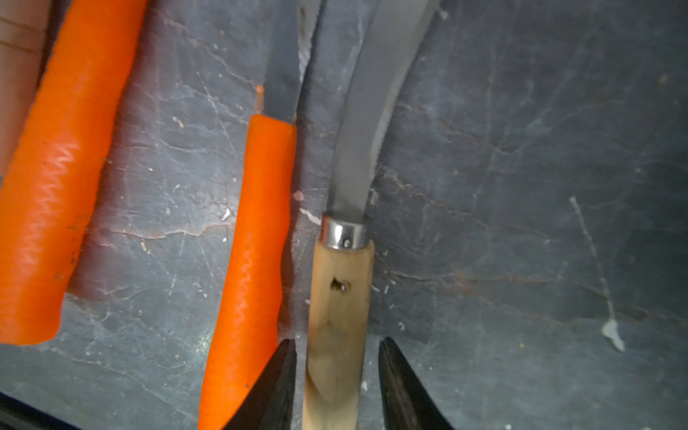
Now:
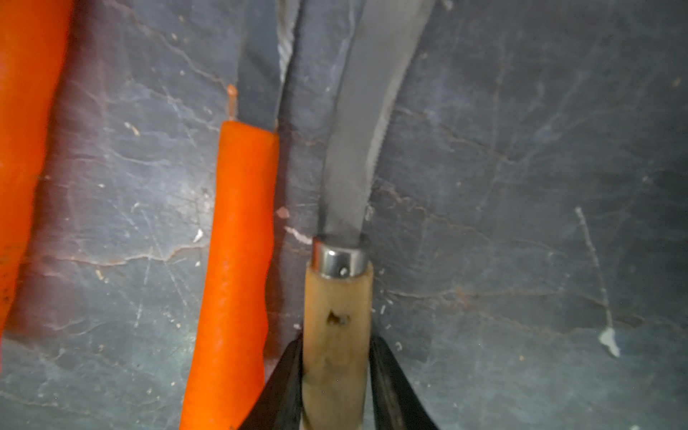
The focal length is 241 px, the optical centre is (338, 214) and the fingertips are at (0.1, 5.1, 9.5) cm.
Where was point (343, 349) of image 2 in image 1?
[344, 313]
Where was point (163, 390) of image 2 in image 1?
[189, 356]
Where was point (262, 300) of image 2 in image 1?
[278, 272]
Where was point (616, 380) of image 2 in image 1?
[623, 375]
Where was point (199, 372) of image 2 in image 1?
[222, 332]
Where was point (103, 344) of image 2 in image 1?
[142, 309]
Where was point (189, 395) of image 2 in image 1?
[212, 353]
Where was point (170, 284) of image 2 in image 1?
[201, 257]
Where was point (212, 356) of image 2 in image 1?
[234, 317]
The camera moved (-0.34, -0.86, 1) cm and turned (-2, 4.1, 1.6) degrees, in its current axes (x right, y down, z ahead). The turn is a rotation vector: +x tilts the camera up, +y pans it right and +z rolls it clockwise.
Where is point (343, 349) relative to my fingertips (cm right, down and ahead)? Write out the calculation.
Same point in image 1: (344, 313)
Lens distortion: small
With the camera's turn undone = (344, 313) rotated by (2, -4.1, -1.6) degrees = (329, 303)
Parallax in y = 303 - 349 = -46 px
Pixels from centre = 303 - 214 = 89 px
Depth = (focal length · move down - pixels from centre · move ahead) / parallax = (241 · (-0.86) - 89 · 1) / (-46) = (-207.26 - 89) / (-46) = -296.26 / (-46) = 6.4 cm
Right of the camera ≈ 0.2 cm
Down from the camera ≈ 3.3 cm
Offset = (right, down, depth) - fingertips = (0.2, 3.3, 6.4) - (0.1, 5.1, 9.5) = (0.1, -1.8, -3.1) cm
Between the fingers? no
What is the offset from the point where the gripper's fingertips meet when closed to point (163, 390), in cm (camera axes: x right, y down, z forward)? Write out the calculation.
Same point in image 1: (189, 356)
Lens distortion: small
With the camera's turn undone = (189, 356) rotated by (2, -4.1, -1.6) degrees = (172, 356)
Parallax in y = 356 - 390 = -34 px
Pixels from centre = 356 - 214 = 142 px
Depth = (focal length · move down - pixels from centre · move ahead) / parallax = (241 · (-0.86) - 142 · 1) / (-34) = (-207.26 - 142) / (-34) = -349.26 / (-34) = 10.3 cm
Right of the camera ≈ -7.5 cm
Down from the camera ≈ 7.0 cm
Offset = (right, down, depth) - fingertips = (-7.5, 7.0, 10.3) - (0.1, 5.1, 9.5) = (-7.6, 1.9, 0.8) cm
Between the fingers? no
